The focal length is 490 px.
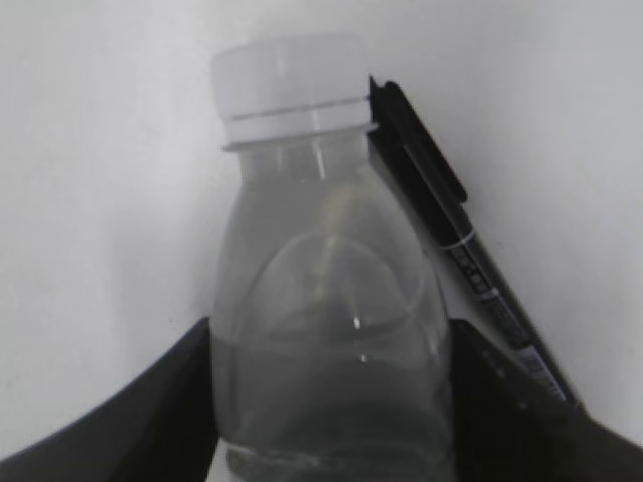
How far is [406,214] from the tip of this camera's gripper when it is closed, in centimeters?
4.6

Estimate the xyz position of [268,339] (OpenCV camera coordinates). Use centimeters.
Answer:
(-1.0, 2.2, 9.4)

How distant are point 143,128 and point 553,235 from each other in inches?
4.56

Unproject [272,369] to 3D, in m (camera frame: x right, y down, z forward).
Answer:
(-0.009, 0.027, 0.093)

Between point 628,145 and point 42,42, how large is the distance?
0.154 m

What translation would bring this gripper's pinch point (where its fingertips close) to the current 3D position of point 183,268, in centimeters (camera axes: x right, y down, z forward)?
(-4.2, -2.2, 2.0)

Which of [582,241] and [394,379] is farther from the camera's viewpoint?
[582,241]

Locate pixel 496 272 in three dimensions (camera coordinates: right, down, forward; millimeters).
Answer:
(48, 14, 136)

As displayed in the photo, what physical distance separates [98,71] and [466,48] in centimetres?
9.3

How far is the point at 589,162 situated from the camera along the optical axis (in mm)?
135

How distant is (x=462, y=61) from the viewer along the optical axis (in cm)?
12.7

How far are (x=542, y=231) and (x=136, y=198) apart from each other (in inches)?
4.43

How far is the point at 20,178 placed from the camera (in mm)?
131

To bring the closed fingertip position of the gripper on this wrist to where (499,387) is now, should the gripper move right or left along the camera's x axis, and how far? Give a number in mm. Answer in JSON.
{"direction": "right", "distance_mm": 28}

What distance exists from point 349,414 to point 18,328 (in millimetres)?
106

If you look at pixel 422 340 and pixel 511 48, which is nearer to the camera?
pixel 422 340

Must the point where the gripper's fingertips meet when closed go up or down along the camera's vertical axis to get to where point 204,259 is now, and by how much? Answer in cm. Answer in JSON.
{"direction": "up", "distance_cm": 2.5}

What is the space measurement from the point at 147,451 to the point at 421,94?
3.99 inches

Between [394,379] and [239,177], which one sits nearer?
[394,379]

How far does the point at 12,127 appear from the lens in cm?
12.8

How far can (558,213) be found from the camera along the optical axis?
0.456 ft

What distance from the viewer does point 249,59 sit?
0.407 ft

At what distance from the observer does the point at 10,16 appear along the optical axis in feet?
0.396

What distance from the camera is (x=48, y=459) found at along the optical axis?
65 millimetres

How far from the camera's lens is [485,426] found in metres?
0.089
